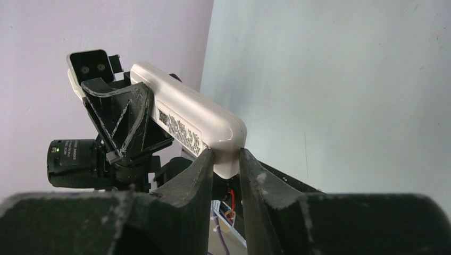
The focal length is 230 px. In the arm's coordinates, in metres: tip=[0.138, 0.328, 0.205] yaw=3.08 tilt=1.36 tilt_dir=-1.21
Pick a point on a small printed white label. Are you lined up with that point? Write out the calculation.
Small printed white label: pixel (181, 129)
Spot straight below the gripper: (388, 163)
Error right in the picture ≈ -0.027 m
Error up in the picture ≈ 0.019 m
Picture right, in the arm's axes = (cos(yaw), sin(yaw)) = (cos(3.08), sin(3.08)) = (-0.998, 0.062)
Picture up, in the arm's axes = (-sin(yaw), cos(yaw)) = (-0.062, -0.998)
Move = error right × picture right + error up × picture up = -0.027 × (-0.998, 0.062) + 0.019 × (-0.062, -0.998) = (0.026, -0.021) m
New position = tip + move = (0.138, 0.328) + (0.026, -0.021) = (0.164, 0.307) m
Distance to move = √(0.026² + (-0.021)²) = 0.033 m
Lined up (within 0.02 m)? 0.033 ≥ 0.02, so no
